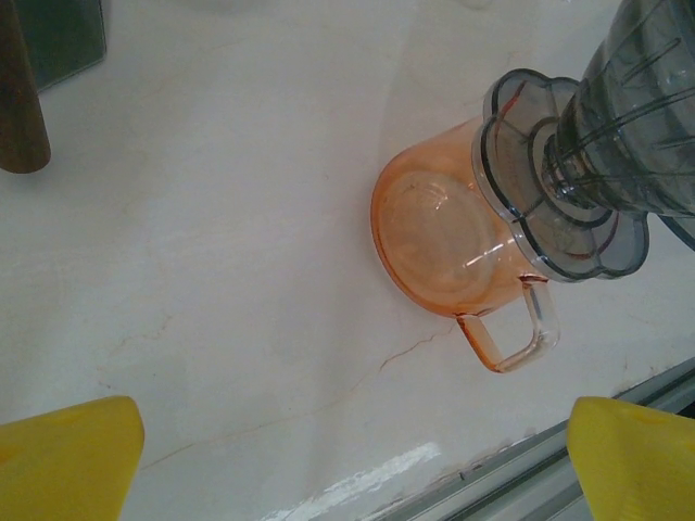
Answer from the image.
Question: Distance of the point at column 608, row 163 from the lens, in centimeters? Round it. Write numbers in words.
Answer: Fourteen centimetres.

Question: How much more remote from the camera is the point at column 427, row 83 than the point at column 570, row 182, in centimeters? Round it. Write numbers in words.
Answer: Thirteen centimetres.

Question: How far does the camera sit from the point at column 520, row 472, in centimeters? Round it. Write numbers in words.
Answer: Twenty-four centimetres.

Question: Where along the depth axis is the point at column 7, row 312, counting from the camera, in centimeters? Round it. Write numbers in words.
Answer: Sixteen centimetres.

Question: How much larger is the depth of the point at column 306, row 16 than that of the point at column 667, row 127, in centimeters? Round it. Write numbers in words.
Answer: Fifteen centimetres.

